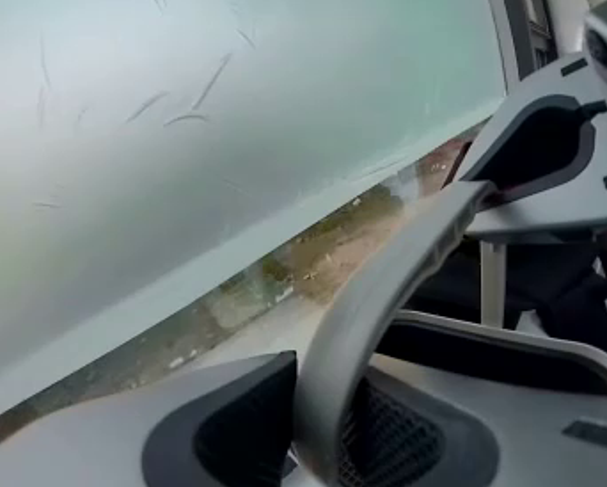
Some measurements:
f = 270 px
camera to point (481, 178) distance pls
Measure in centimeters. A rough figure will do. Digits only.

14

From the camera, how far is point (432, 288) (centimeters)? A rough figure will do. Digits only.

33

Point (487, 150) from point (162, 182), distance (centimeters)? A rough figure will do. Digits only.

30

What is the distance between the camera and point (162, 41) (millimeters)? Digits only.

230

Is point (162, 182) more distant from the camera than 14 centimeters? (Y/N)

Y

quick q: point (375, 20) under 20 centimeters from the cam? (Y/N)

N

